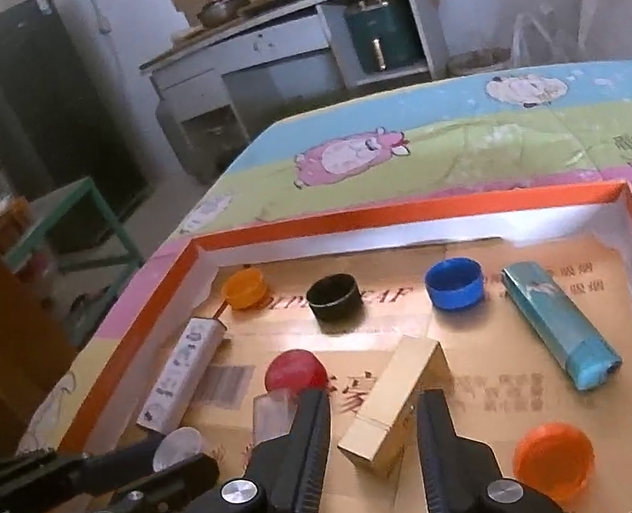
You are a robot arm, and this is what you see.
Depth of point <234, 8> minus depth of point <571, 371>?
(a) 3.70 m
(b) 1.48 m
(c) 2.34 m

b

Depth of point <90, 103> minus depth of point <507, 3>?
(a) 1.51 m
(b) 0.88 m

b

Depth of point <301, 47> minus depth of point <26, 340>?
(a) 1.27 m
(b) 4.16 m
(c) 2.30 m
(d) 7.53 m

a

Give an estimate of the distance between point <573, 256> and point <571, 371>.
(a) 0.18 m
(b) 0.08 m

b

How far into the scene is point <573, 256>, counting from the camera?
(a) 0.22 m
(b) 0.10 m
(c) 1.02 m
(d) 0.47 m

a

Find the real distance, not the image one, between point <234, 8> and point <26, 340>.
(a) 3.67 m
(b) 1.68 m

b

